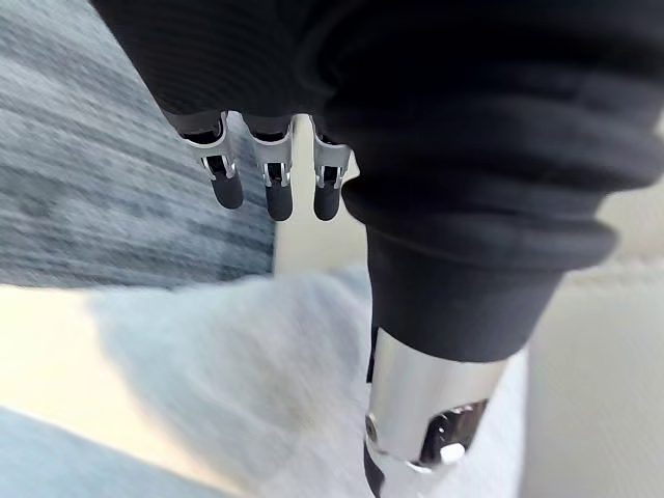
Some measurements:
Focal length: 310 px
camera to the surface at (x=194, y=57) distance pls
Looks like 6.2 cm.

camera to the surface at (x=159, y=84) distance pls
Looks like 7.6 cm.

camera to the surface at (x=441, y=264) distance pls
Looks like 5.0 cm.

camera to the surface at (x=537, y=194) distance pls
Looks like 5.5 cm.

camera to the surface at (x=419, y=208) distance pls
Looks like 4.2 cm.

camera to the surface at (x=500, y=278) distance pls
Looks like 5.6 cm.

